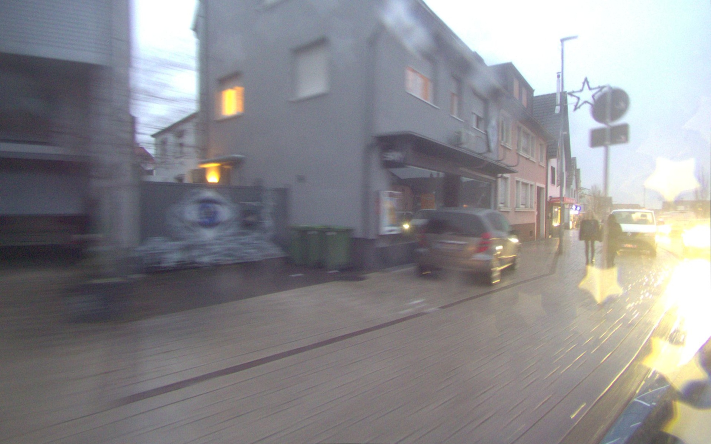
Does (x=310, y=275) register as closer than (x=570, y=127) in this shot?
Yes

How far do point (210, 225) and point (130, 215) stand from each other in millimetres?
2260

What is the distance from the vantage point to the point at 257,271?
8781 millimetres

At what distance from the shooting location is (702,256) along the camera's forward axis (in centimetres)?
1498

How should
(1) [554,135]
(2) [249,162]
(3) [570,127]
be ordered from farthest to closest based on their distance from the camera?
(3) [570,127], (1) [554,135], (2) [249,162]

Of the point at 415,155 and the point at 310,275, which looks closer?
the point at 310,275

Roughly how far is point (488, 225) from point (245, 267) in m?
5.84

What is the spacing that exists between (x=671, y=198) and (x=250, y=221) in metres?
71.0

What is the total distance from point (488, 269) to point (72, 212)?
8.02 m

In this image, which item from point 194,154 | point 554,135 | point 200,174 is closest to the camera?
point 194,154

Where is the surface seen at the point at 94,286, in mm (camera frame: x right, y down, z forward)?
(-3171, 815, 4543)

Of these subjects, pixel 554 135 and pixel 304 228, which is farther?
pixel 554 135

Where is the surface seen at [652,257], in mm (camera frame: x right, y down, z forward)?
(11369, 1440, 13835)

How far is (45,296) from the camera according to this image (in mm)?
5428

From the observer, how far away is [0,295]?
17.4 ft

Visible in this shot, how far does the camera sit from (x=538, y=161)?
23.2 meters

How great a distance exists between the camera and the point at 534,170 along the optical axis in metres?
22.3

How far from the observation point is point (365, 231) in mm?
9192

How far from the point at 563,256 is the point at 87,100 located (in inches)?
543

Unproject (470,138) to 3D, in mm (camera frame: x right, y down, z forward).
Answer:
(3862, -2456, 11859)

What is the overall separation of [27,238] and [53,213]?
6.83 feet

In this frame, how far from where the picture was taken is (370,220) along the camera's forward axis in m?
9.02

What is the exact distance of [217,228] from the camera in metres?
9.39
